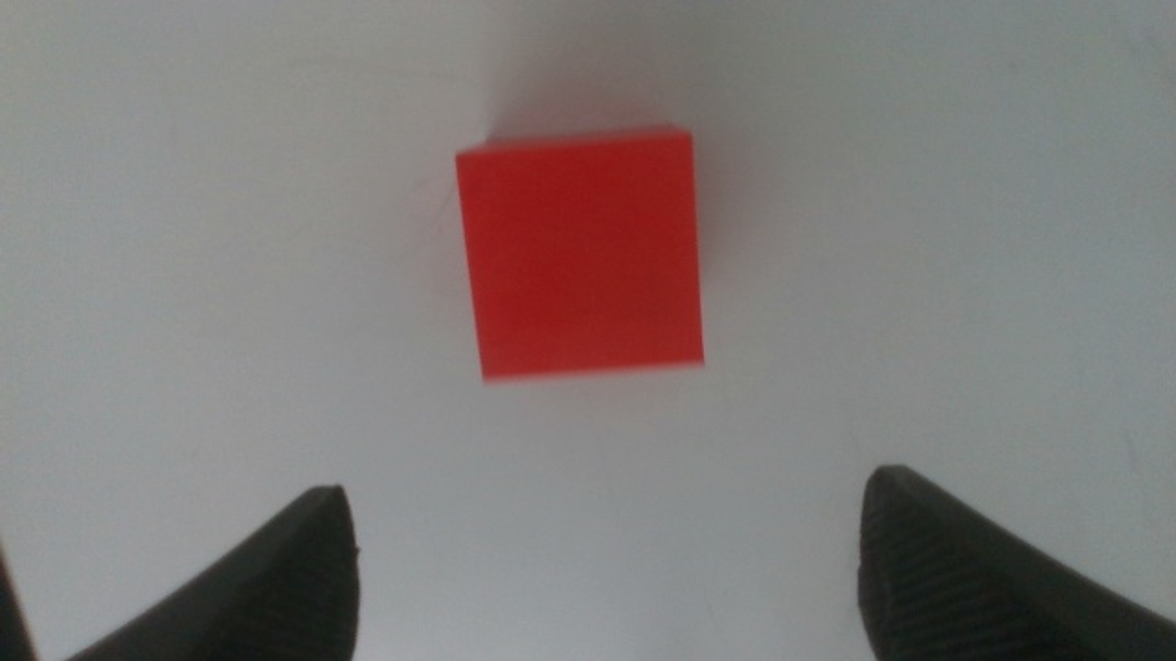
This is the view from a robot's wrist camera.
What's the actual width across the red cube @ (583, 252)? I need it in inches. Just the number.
1.9
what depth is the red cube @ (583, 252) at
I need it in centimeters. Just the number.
17.2
